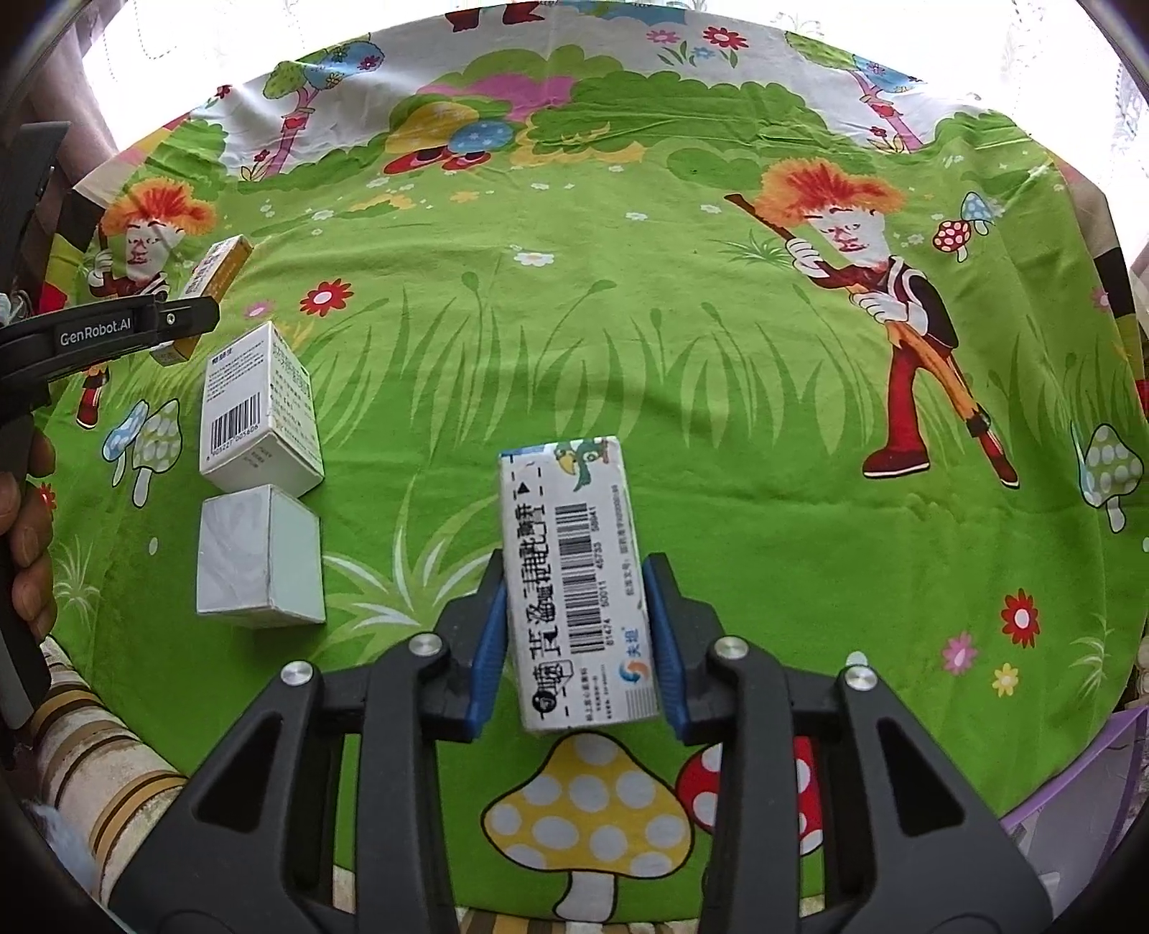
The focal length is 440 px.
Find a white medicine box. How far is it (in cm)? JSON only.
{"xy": [576, 575], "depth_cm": 10.1}
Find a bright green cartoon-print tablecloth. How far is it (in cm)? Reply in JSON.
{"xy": [719, 401], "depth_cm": 17.1}
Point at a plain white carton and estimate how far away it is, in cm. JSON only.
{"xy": [259, 553], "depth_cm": 10.9}
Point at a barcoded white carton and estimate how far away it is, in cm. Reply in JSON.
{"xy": [259, 411], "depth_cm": 12.8}
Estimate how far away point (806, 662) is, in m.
0.121
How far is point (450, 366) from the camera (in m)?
0.184
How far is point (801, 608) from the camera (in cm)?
13.0
